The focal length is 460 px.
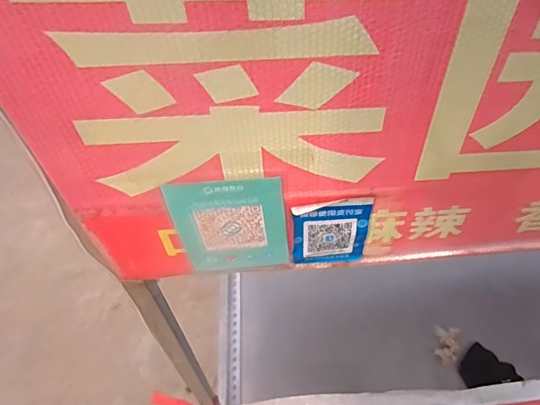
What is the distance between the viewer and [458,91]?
1.096ft

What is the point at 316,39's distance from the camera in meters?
0.302

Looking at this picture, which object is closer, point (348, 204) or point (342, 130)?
point (342, 130)

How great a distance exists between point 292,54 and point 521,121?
201 millimetres

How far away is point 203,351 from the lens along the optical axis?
200.3cm

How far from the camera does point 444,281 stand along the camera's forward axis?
1.341 meters

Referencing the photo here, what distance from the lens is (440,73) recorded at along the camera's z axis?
0.323 metres

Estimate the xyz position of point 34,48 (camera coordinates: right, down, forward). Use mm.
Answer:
(-141, -93, 309)

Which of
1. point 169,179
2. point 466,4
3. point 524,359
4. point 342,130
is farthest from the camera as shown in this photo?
point 524,359

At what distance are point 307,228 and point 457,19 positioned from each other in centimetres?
24.1

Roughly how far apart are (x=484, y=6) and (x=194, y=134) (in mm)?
221

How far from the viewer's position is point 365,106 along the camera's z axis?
0.345 m

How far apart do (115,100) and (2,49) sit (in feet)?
0.217

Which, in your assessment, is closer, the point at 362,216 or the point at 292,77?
the point at 292,77

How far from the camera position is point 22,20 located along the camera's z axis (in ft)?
0.969

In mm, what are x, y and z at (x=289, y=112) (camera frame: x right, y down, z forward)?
(16, -67, 349)

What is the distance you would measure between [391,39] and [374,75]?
0.093 ft

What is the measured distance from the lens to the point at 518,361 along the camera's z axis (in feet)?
3.985

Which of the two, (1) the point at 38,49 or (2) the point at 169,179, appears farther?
(2) the point at 169,179

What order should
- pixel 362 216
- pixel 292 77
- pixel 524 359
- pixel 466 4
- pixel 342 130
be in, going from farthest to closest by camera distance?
pixel 524 359 > pixel 362 216 > pixel 342 130 > pixel 292 77 > pixel 466 4

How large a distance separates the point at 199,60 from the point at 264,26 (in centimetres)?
4.8

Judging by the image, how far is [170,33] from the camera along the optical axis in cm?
29.8

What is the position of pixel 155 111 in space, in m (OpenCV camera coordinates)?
(-0.079, -0.064, 0.347)
